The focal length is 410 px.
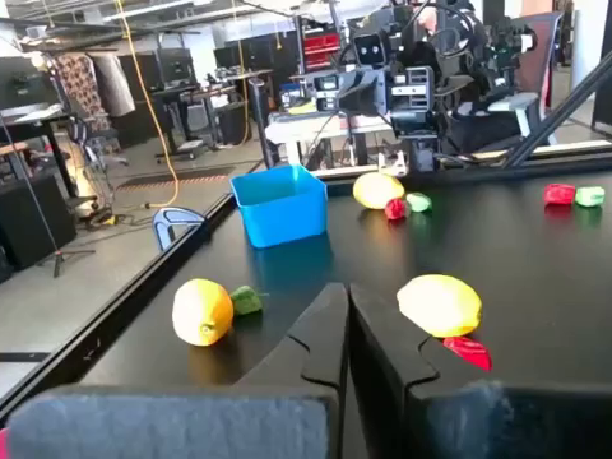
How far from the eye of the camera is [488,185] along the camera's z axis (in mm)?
638

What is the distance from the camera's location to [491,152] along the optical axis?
2.385ft

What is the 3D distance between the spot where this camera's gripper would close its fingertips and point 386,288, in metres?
0.316

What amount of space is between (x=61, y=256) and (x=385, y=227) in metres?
3.091

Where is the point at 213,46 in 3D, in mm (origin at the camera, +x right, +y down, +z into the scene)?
(-959, -1900, 4306)

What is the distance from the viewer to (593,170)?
24.47 inches

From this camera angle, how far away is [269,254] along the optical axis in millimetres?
537

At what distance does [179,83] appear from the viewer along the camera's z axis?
440.7 cm

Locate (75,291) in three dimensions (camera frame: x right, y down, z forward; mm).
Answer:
(-1370, 368, 2464)

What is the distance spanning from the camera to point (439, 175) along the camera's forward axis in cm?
67.9

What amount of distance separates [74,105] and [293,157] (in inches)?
115.45

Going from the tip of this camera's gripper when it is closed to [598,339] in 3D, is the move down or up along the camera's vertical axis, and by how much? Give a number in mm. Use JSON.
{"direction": "down", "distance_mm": 62}

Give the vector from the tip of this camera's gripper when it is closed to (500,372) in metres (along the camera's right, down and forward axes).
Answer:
(0.125, 0.081, 0.177)

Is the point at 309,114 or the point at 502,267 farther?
the point at 309,114

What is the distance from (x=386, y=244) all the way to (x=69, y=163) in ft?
13.148

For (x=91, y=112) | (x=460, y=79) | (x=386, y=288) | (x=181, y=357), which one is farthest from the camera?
(x=91, y=112)

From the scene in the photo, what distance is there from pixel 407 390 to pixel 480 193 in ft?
2.012

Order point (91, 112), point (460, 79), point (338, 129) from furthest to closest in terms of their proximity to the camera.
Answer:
1. point (91, 112)
2. point (338, 129)
3. point (460, 79)

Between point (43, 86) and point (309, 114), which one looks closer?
point (309, 114)

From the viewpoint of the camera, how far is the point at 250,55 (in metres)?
4.216

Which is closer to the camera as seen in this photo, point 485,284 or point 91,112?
point 485,284

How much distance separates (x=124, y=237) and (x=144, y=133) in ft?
6.265

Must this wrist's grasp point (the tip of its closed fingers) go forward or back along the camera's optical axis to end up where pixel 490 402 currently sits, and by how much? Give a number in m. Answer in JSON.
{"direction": "back", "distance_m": 0.071}

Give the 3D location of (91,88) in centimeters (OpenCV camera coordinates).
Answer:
(-200.7, -131.7, 387.8)

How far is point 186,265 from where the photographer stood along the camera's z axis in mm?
553

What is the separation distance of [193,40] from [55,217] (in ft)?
7.547

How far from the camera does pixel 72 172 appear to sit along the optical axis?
378.6 cm
